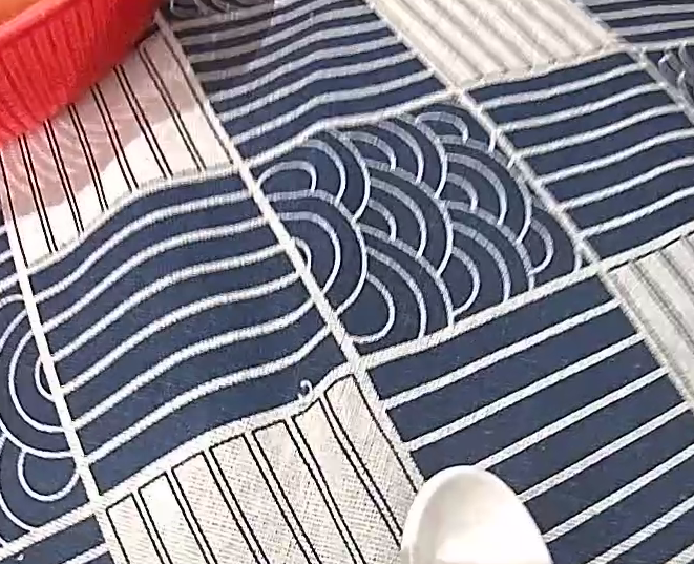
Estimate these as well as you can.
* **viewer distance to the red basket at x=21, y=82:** 6.6 in
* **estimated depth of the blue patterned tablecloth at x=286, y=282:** 6.5 in
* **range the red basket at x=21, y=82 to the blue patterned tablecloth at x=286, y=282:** 4.0 in
